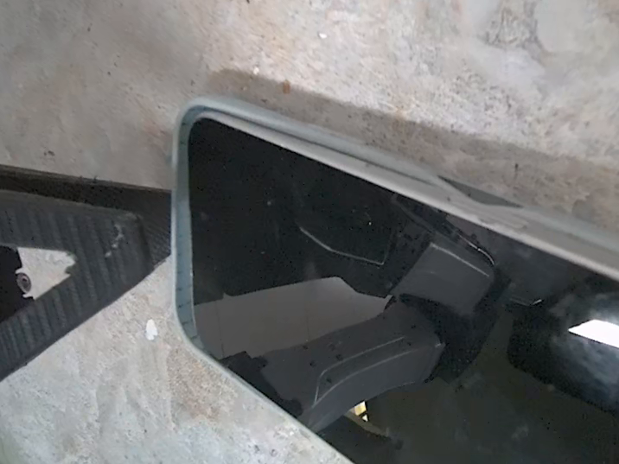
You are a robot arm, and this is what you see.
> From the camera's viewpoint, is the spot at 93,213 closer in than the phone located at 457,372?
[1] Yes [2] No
2
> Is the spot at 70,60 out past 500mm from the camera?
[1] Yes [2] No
2
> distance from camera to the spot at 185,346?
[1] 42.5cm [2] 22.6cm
2
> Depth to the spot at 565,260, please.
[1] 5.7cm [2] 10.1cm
2
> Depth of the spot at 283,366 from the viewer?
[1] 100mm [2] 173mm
2
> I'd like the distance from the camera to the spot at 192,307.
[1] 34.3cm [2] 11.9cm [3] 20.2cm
3
